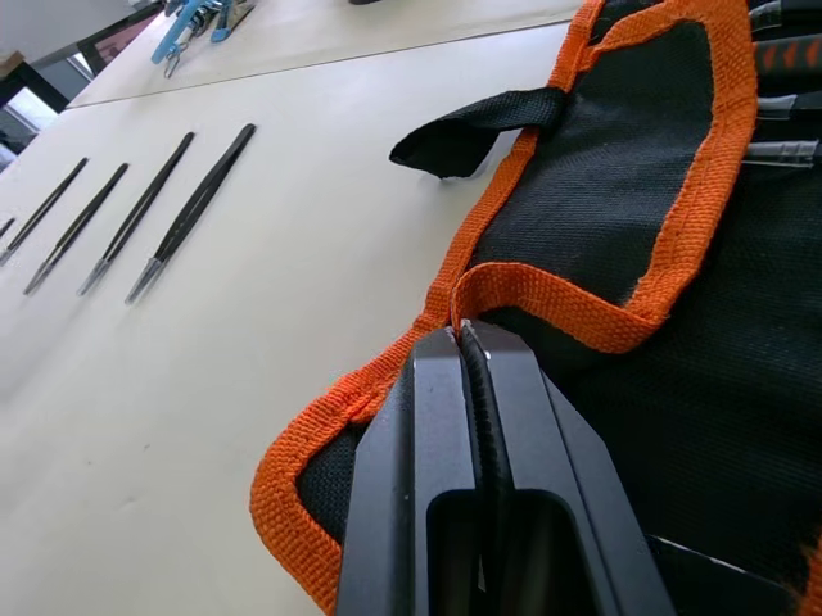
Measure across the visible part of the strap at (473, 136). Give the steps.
Real size ≈ 5.1 cm
Edge pixels: (413, 167), (563, 92)
Size in the image = √((563 - 413)² + (167 - 92)²) = 168 px
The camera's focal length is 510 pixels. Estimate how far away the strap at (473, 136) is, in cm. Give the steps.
Depth = focal length × real size / size in the image = 510 × 5.1 / 168 = 15.5 cm
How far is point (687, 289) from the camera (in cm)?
9.6
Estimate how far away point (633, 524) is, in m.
0.06
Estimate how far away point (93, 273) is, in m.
0.27
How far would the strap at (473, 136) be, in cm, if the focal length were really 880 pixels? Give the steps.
Depth = focal length × real size / size in the image = 880 × 5.1 / 168 = 26.7 cm
